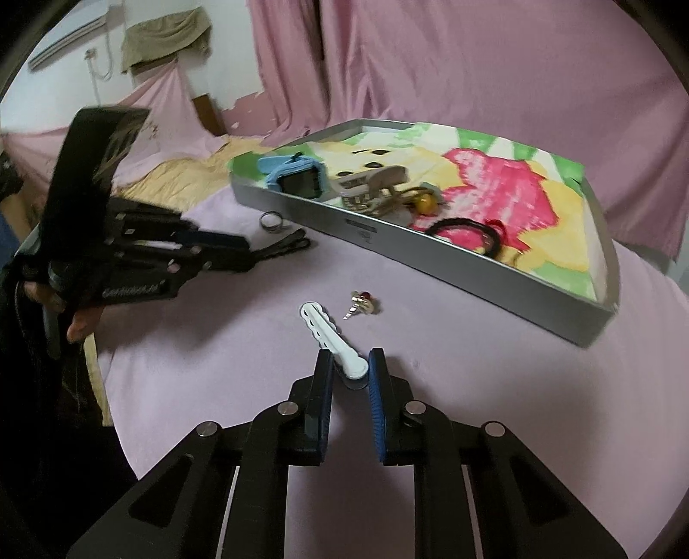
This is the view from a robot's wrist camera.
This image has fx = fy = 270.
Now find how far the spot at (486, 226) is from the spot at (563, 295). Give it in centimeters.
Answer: Approx. 8.6cm
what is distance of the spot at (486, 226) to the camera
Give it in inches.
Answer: Approx. 6.7in
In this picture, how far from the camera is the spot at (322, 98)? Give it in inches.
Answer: Approx. 45.7in
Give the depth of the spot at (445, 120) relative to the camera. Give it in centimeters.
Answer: Approx. 74.8cm
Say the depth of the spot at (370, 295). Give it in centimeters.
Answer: Approx. 15.0cm
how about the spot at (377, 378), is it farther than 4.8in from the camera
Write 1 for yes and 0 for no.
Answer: 0
